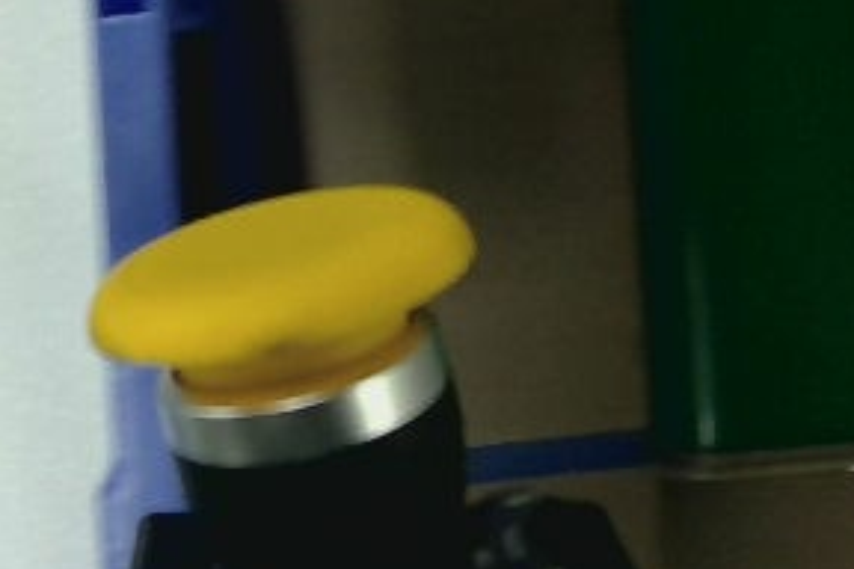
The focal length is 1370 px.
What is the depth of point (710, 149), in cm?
28.5
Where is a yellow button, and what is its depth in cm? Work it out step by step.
Location: (286, 294)
Edges: (92, 331), (471, 260)
Span in the image = √((471 - 92)² + (331 - 260)²) = 386 px
Physical span ≈ 4.1 cm
Distance = focal length · physical span / span in the image = 1370 · 4.1 / 386 = 14.6 cm
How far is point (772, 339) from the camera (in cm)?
28.7
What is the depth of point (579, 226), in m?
0.36
